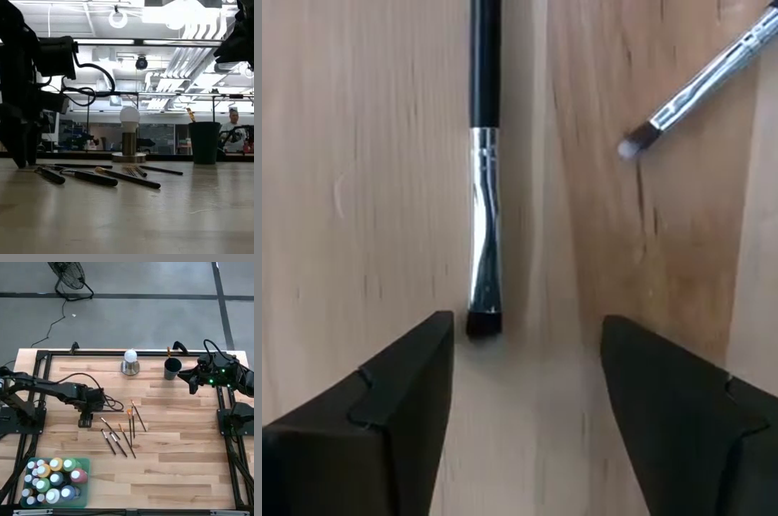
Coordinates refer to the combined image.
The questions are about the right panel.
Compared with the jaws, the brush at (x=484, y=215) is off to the left.
